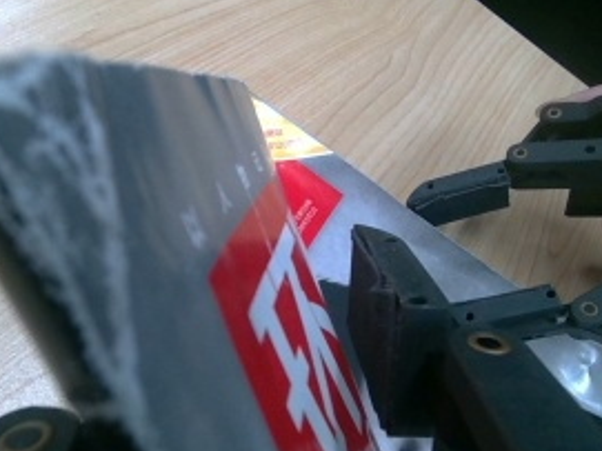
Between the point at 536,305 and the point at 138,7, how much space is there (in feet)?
0.693

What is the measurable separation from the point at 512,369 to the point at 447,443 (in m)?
0.018

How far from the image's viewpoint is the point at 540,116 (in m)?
0.200

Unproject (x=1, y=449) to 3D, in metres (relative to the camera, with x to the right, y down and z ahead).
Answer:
(-0.036, 0.027, 0.054)

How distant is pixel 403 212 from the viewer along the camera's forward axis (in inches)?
8.02

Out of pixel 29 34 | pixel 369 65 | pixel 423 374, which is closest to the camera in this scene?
pixel 423 374

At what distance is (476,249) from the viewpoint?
235 millimetres

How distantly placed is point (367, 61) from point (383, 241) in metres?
0.193

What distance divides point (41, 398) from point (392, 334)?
105mm

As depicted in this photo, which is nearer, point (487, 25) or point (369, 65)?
point (369, 65)

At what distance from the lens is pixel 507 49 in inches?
13.60

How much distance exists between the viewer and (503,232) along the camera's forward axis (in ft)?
0.812

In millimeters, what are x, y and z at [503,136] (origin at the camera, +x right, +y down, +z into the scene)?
(116, -51, 290)

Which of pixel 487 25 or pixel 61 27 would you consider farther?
pixel 487 25

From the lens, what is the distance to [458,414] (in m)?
0.072

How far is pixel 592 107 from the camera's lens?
0.192 meters

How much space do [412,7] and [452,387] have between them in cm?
30.6

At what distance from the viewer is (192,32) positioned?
0.231 m

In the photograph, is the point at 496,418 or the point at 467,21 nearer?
the point at 496,418

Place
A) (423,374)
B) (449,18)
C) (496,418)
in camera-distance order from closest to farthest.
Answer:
(496,418), (423,374), (449,18)

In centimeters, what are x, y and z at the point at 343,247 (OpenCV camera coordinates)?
(1.6, 0.9, 18.9)

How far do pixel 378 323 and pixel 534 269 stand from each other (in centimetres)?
18.2

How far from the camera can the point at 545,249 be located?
0.830 feet
